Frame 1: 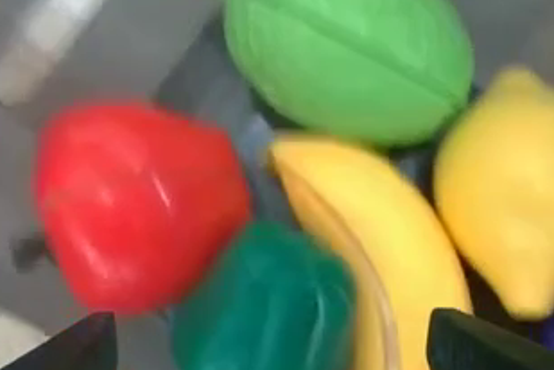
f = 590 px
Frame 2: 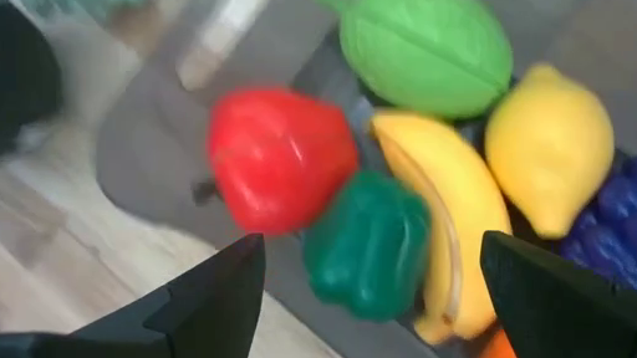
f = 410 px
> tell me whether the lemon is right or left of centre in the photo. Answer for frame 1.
right
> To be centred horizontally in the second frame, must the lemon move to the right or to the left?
left
